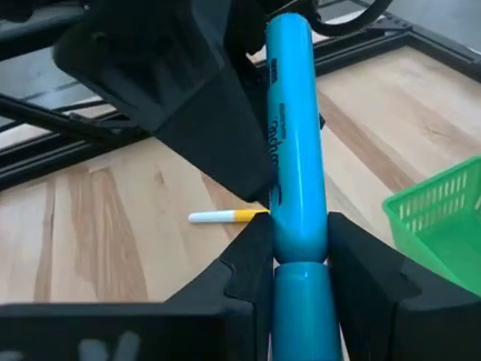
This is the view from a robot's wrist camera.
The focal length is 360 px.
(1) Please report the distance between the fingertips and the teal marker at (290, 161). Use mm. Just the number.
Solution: 19
